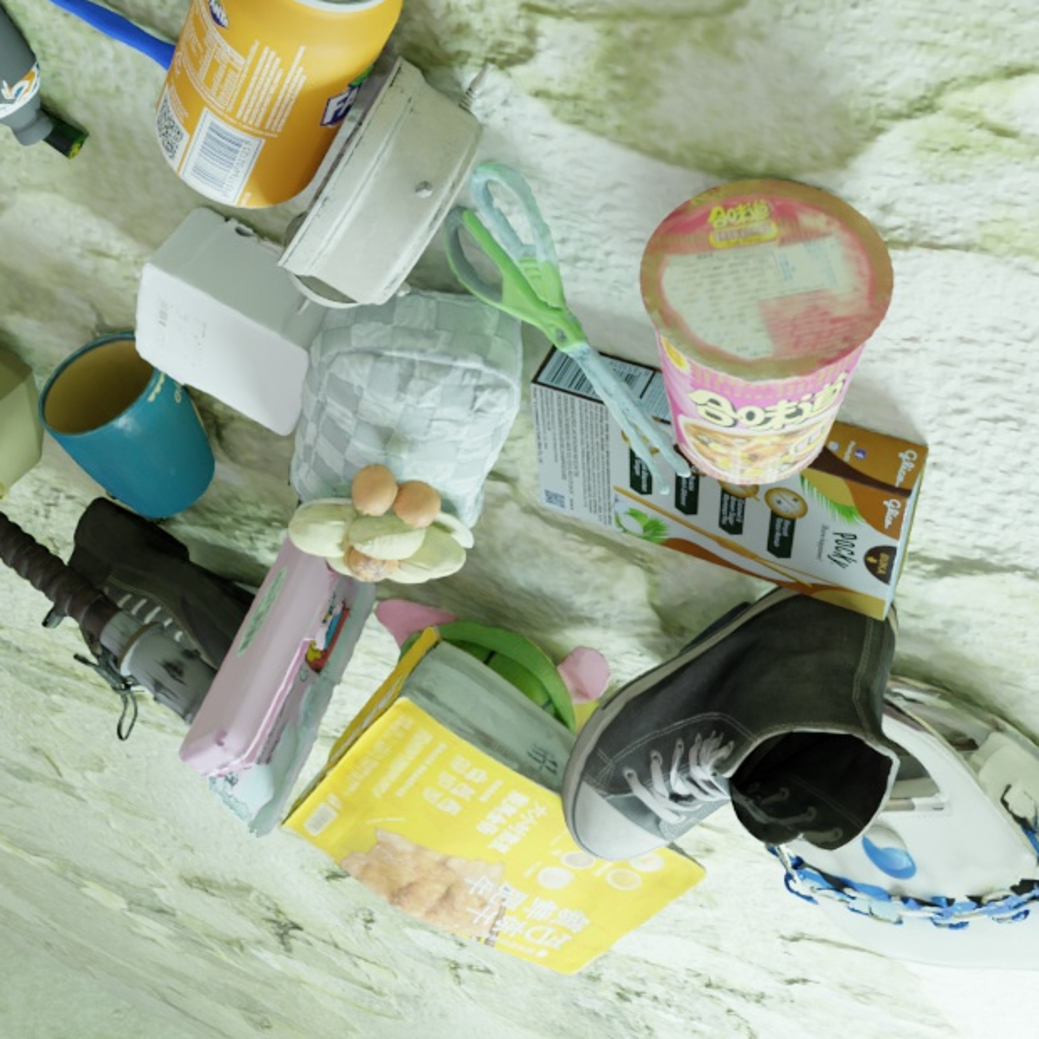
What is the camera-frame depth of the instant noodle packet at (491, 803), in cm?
96.3
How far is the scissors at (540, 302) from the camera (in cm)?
70.6
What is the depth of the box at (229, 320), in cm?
85.0
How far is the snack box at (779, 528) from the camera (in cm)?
76.4
